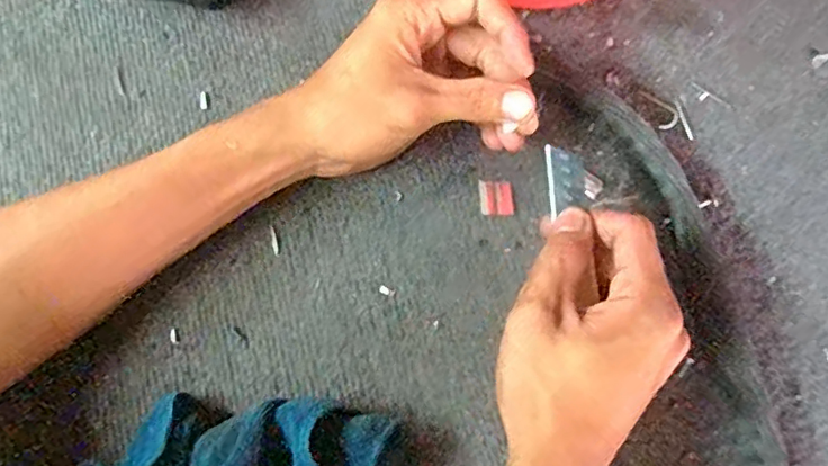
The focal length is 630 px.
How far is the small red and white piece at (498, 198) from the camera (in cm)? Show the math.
Edges: (479, 197), (513, 197)
Physical size ≈ 1.9 cm
Size in pixels = 513 − 479 = 34 px
Distance = focal length × physical size / size in pixels = 630 × 1.9 / 34 = 35.2 cm
